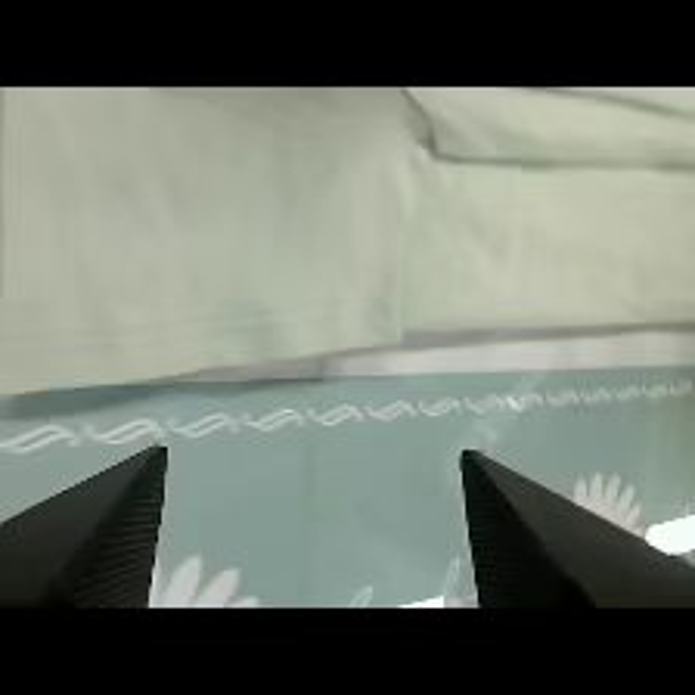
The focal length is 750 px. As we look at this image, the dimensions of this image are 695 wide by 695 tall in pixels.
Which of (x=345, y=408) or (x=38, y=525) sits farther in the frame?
(x=345, y=408)

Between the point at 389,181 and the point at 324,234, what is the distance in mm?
46

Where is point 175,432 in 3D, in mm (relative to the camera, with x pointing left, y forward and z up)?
(61, 306, -30)

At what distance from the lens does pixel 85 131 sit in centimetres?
27.1

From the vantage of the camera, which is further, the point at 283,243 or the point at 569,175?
the point at 569,175

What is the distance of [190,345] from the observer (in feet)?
1.00

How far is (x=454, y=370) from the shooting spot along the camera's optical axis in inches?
15.64

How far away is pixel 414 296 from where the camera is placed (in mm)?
374

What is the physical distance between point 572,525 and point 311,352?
9.99 inches

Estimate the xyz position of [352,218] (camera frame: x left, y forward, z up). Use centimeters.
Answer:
(-1.3, 34.6, 6.5)

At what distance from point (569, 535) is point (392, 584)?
31.4 centimetres

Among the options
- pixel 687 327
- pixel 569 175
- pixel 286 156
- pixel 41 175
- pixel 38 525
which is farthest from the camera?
pixel 687 327

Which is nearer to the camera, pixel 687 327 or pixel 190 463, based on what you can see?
pixel 190 463

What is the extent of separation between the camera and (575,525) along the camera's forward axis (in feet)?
0.30

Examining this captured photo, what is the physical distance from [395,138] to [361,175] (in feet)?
0.09

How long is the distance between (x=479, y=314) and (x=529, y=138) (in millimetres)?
103

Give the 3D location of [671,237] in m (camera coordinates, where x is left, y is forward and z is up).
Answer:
(-0.236, 0.506, 0.083)

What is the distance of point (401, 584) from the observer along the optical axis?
39.1cm

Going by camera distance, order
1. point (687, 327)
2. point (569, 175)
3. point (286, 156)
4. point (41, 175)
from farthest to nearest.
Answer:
point (687, 327) → point (569, 175) → point (286, 156) → point (41, 175)

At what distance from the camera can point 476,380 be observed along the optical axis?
1.339 ft

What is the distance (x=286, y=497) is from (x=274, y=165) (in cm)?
14.9

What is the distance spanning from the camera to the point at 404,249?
367mm

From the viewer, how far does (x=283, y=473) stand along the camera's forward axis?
0.34m
